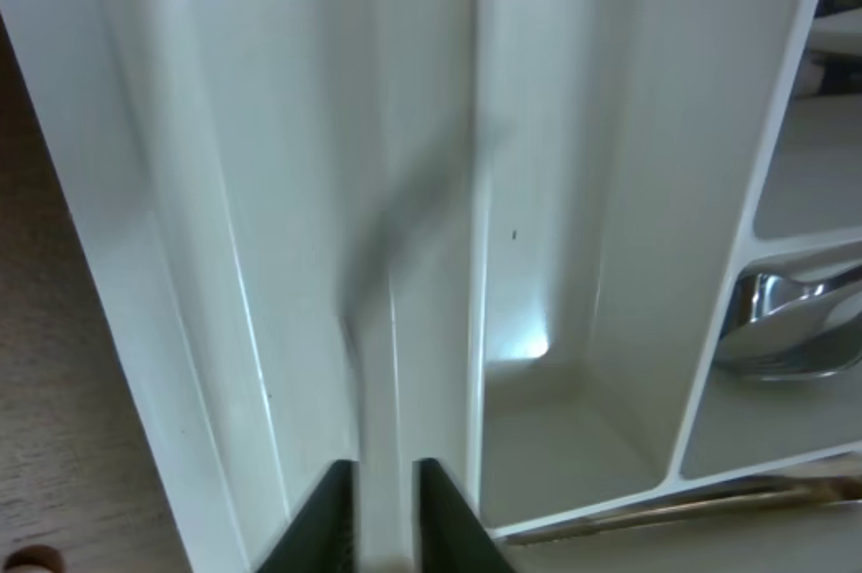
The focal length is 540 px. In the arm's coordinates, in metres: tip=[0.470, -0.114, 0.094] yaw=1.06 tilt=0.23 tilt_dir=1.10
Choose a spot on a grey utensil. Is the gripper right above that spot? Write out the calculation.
Grey utensil: pixel (834, 351)
Spot straight below the gripper: (322, 272)
Gap right in the image: about 0.232 m
Gap up in the image: about -0.054 m
Image right, in the arm's axes = (cos(yaw), sin(yaw)) = (cos(1.06), sin(1.06)) = (0.489, 0.872)
Image up, in the arm's axes = (-sin(yaw), cos(yaw)) = (-0.872, 0.489)
Move = gap right * image right + gap up * image up = 0.232 * (0.489, 0.872) + (-0.054) * (-0.872, 0.489) = (0.161, 0.176) m
Target = tip + move = (0.470, -0.114) + (0.161, 0.176) = (0.631, 0.062) m
Length of the move = sqrt(0.161^2 + 0.176^2) = 0.239 m
Lined up (within 0.02 m)? 0.239 >= 0.02, so no
